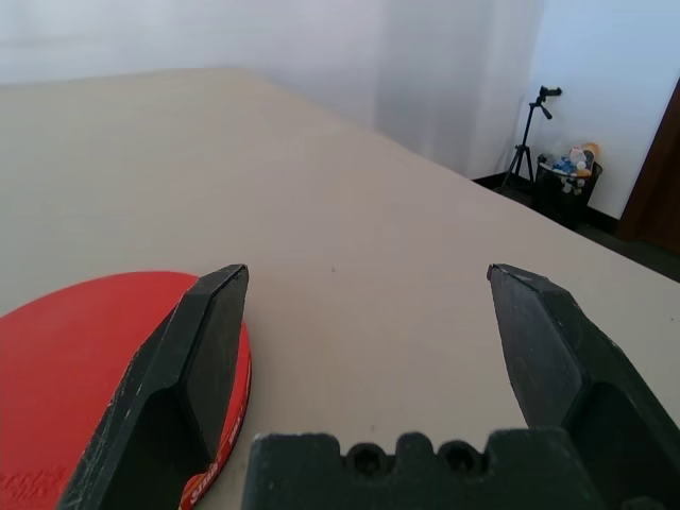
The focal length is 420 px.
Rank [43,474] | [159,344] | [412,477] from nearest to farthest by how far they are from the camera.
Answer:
[412,477], [159,344], [43,474]

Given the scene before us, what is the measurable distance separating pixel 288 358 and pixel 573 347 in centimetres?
14.8

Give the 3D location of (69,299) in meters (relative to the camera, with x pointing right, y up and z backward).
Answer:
(-0.152, -0.025, -0.238)

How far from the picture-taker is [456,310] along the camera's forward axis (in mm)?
232

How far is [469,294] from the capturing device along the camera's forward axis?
24.2 cm

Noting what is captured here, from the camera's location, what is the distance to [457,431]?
17.0cm

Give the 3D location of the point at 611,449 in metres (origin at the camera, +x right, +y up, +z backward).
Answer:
(0.049, -0.034, -0.073)

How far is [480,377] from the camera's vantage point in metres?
0.191

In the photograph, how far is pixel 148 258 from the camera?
0.289 m

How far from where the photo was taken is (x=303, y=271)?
0.269 m

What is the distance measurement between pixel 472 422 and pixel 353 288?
0.105 metres

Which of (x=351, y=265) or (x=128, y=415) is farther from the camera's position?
(x=351, y=265)

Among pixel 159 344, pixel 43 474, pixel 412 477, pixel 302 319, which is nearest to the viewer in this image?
pixel 412 477

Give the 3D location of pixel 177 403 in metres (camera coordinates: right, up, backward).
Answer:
(-0.028, -0.027, -0.075)

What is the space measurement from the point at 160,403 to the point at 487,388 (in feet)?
0.507

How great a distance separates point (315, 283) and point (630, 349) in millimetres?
168

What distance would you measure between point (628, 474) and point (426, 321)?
156 mm

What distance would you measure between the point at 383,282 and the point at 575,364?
17.9 cm

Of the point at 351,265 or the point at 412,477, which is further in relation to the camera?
the point at 351,265

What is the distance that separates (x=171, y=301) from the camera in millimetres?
232

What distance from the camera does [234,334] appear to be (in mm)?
107

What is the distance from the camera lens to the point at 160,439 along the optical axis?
0.073 m

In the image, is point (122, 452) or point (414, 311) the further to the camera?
point (414, 311)
